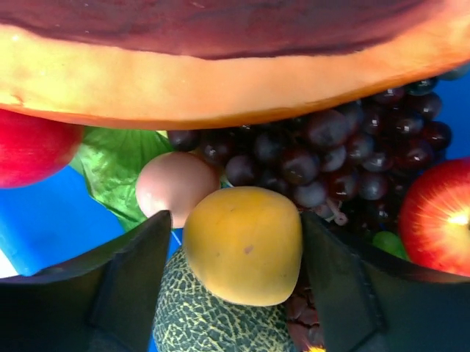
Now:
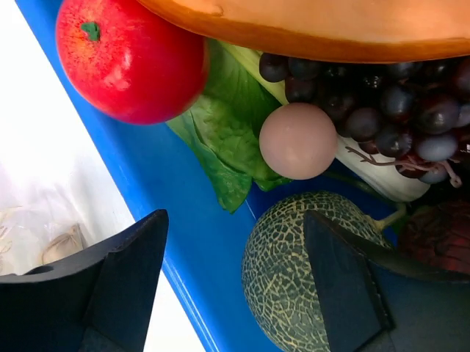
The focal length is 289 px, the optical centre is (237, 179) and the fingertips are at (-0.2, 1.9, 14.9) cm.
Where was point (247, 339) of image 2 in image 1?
out of view
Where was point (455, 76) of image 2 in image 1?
[307, 130]
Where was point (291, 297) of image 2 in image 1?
[183, 348]
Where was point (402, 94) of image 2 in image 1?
[269, 143]
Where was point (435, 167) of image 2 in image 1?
[318, 208]
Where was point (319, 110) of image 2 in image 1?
[194, 159]
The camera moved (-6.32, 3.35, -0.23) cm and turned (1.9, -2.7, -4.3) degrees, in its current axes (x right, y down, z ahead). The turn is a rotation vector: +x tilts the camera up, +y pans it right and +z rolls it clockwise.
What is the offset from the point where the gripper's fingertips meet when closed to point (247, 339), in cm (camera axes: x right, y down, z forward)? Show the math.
In image 1: out of view, so can't triangulate
Estimated depth: about 19.7 cm
Right of the camera: about 0.6 cm
Down from the camera: about 11.1 cm
From the fingertips = (right, down, depth) - fingertips = (0.6, 11.1, 19.7) - (-0.2, 1.9, 14.9) = (0.8, 9.2, 4.8) cm
If I closed now, would that point be between the fingertips? no
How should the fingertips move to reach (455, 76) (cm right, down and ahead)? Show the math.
In image 1: (307, 130)
Lens distortion: small
Without the rotation = (307, 130) rotated by (-1.9, 2.7, 4.3) degrees = (324, 145)
Disparity in x = 324 - 455 = -131 px
Pixels from centre = 324 - 237 = 87 px
Depth = (focal length * move right - pixels from centre * move ahead) / disparity = (289 * (-6.32) - 87 * (-0.23)) / (-131) = (-1826.48 - (-20.01)) / (-131) = -1806.47 / (-131) = 13.8 cm
Right of the camera: about 10.6 cm
Down from the camera: about -5.0 cm
From the fingertips = (right, down, depth) - fingertips = (10.6, -5.0, 13.8) - (-0.2, 1.9, 14.9) = (10.8, -6.9, -1.1) cm
If I closed now, would that point be between the fingertips? no
